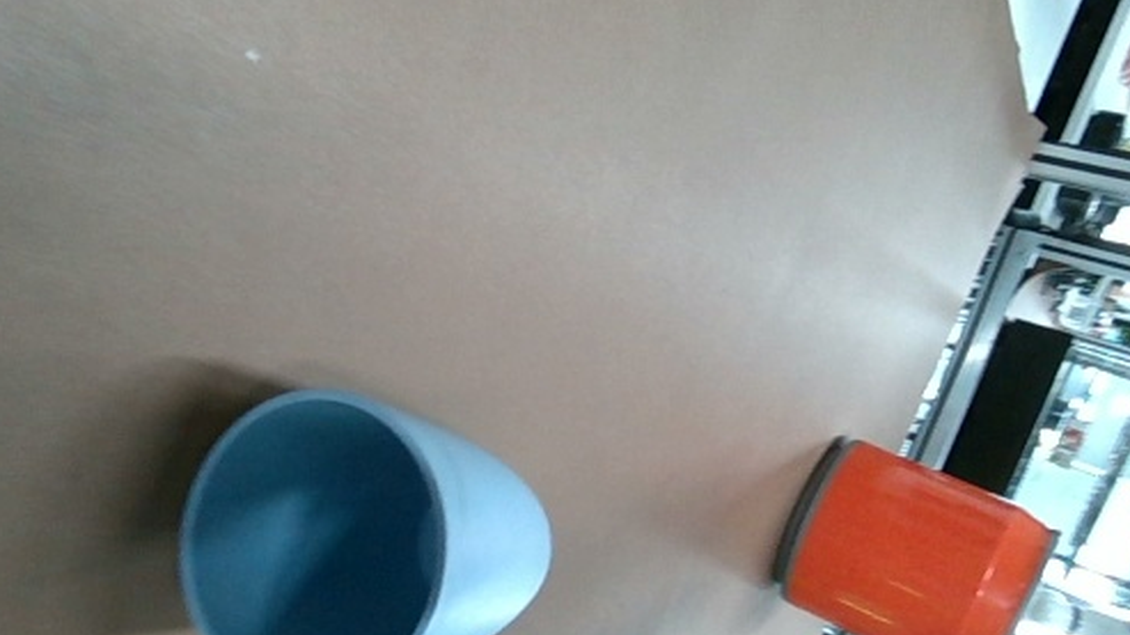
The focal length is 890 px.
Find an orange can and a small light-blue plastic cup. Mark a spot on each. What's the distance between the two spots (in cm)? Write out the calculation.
Orange can: at (897, 551), depth: about 77.0 cm
Small light-blue plastic cup: at (361, 544), depth: about 28.7 cm
Offset in the image plane: about 39.5 cm
Depth offset = 77.0 - 28.7 = 48.3 cm
Distance = sqrt(offset in the image plane^2 + depth offset^2) = sqrt(39.5^2 + 48.3^2) = 62.4 cm
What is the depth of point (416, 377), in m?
0.30
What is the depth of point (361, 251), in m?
0.26
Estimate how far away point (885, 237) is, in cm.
72.9
